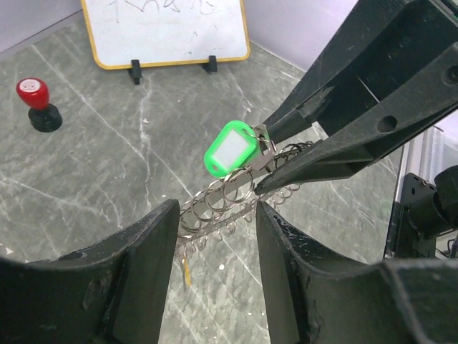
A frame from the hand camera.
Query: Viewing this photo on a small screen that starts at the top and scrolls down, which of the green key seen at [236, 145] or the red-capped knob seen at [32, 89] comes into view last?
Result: the green key
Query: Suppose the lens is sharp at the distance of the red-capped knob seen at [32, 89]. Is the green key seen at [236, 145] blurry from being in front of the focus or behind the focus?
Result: in front of the focus
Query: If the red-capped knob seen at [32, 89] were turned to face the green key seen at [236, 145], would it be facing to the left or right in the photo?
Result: right
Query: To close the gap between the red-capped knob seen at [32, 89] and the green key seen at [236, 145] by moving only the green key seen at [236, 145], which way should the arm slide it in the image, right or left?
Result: left
